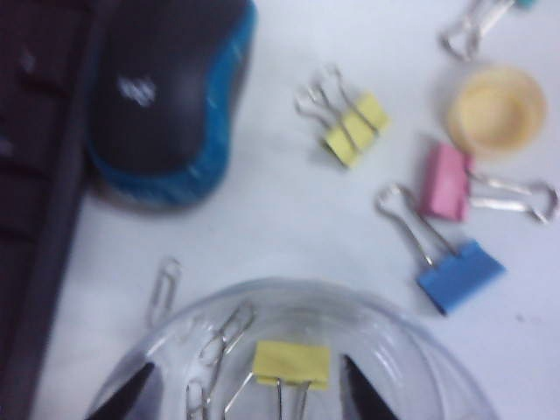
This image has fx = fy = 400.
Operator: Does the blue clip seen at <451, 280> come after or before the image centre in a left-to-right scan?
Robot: after
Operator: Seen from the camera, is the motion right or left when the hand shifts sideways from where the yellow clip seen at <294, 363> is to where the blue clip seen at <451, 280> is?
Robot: right
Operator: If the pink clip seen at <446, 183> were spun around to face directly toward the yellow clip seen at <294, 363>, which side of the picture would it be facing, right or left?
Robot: left
